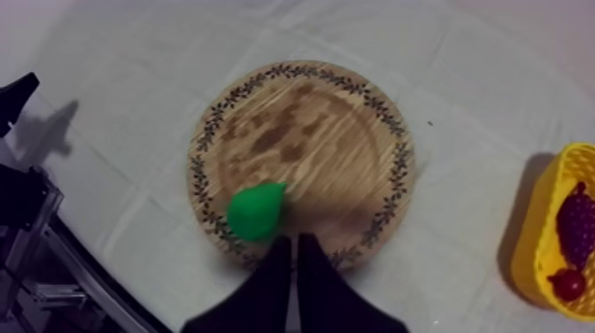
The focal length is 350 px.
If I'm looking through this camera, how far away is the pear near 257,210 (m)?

0.382

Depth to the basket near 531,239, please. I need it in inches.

13.6

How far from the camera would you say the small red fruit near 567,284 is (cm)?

36.2

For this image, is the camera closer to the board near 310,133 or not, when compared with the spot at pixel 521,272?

no

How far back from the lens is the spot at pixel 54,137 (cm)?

48.9

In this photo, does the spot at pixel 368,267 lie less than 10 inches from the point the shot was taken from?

no

